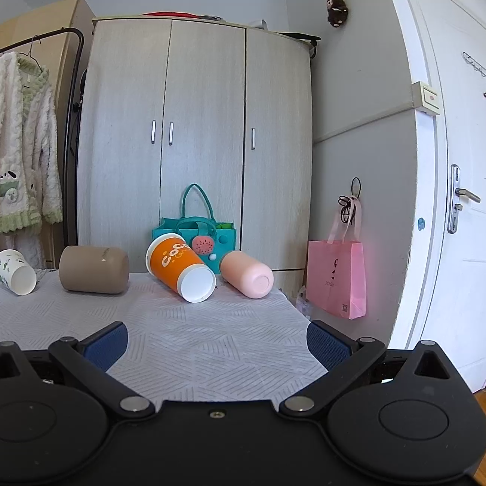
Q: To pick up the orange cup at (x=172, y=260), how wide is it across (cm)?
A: 6.8
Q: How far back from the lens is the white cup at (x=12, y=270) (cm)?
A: 36.3
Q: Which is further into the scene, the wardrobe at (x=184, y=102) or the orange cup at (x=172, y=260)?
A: wardrobe
